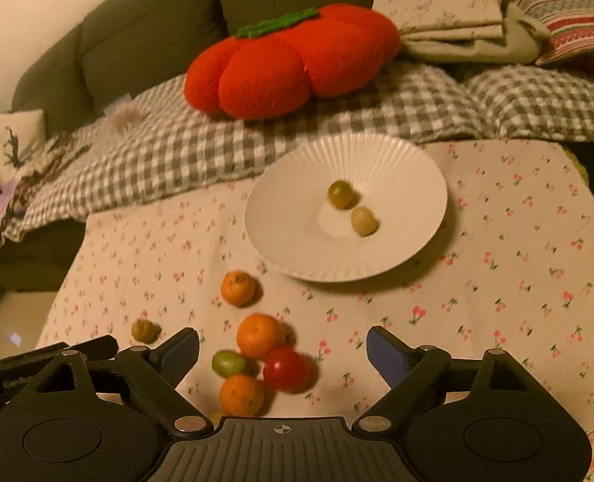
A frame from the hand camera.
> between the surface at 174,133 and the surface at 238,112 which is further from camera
The surface at 174,133
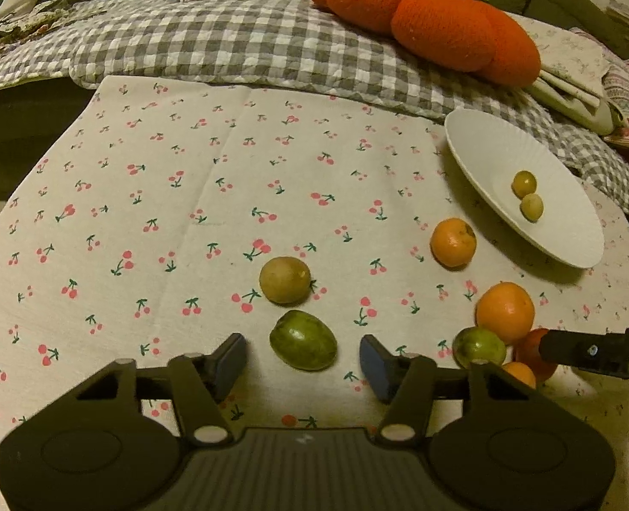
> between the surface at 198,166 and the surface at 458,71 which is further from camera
The surface at 458,71
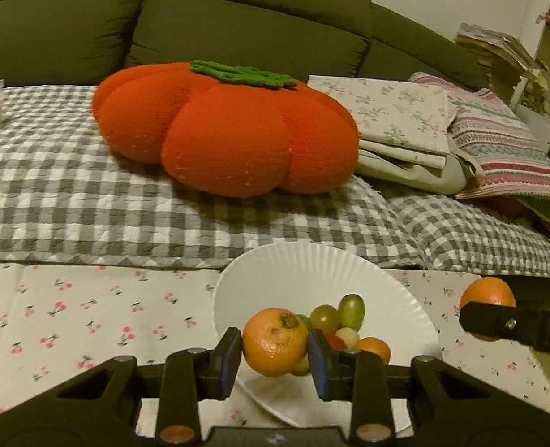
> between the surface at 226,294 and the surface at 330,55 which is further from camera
The surface at 330,55
